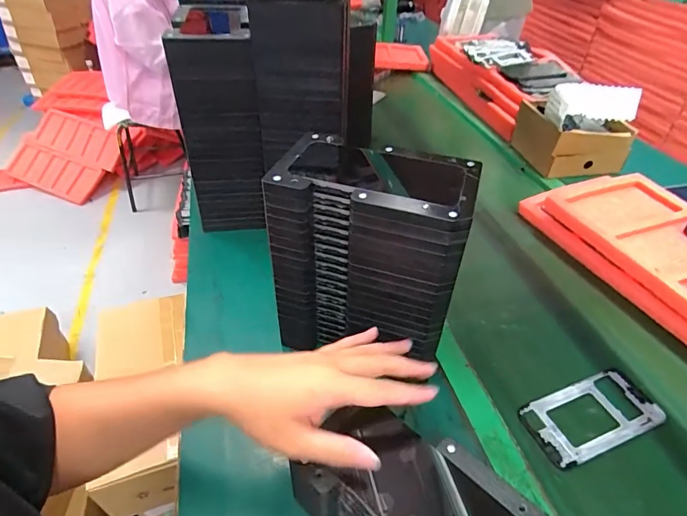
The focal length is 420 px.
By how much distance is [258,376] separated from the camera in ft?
1.089

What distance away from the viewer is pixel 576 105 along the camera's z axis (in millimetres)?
920

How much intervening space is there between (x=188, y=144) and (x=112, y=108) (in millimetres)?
1601

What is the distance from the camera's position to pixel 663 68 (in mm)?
1823

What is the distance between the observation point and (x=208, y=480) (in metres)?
0.424

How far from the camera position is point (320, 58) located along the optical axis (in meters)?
0.523

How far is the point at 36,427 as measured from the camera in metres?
0.327

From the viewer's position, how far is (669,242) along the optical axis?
25.62 inches

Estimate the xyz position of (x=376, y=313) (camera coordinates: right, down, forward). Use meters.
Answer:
(0.034, 0.059, 0.441)

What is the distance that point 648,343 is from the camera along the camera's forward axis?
21.75 inches

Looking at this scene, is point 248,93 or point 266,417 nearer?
point 266,417

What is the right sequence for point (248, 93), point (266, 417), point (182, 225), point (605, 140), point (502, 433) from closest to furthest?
point (266, 417) < point (502, 433) < point (248, 93) < point (605, 140) < point (182, 225)

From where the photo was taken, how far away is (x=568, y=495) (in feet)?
1.370

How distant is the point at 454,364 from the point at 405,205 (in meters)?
0.254

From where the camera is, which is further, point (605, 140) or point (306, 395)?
point (605, 140)

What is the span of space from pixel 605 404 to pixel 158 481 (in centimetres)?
72.0

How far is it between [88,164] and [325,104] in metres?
2.104

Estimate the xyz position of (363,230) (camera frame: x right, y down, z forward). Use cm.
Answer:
(1.8, -2.5, 37.6)

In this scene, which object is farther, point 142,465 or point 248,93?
point 142,465

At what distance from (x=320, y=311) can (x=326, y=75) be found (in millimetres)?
302

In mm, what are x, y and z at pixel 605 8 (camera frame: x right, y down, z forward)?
(1305, -1241, 2082)

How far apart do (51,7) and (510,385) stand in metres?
2.765

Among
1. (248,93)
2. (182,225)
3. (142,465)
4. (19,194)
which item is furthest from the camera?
(19,194)
